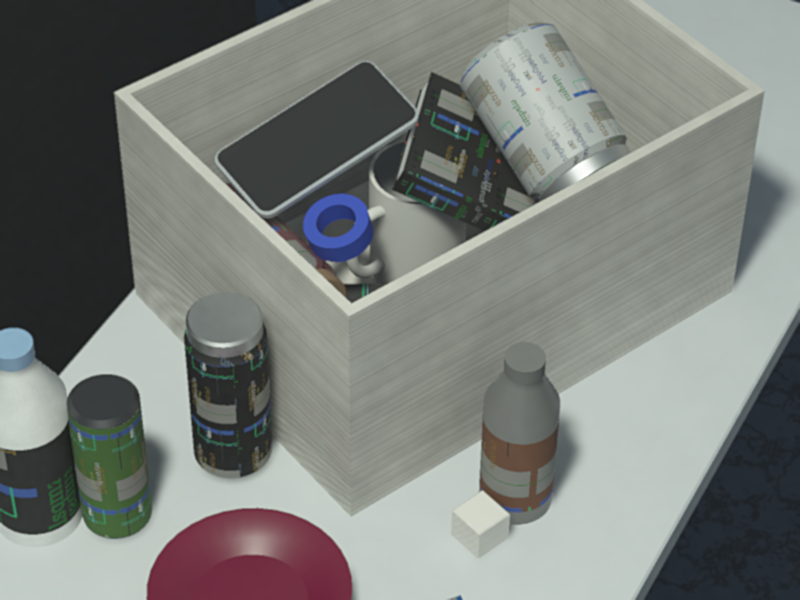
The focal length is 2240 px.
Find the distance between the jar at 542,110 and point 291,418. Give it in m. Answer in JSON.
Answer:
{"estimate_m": 0.31}
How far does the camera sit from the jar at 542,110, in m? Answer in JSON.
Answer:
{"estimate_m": 1.74}
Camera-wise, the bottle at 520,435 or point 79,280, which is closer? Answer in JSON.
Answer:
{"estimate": "bottle at 520,435"}
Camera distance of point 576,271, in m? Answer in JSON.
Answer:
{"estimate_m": 1.71}
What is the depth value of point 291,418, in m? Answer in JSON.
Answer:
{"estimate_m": 1.72}
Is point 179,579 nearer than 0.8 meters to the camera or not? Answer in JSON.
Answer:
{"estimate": false}
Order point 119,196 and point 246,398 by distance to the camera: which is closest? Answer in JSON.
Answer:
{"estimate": "point 246,398"}
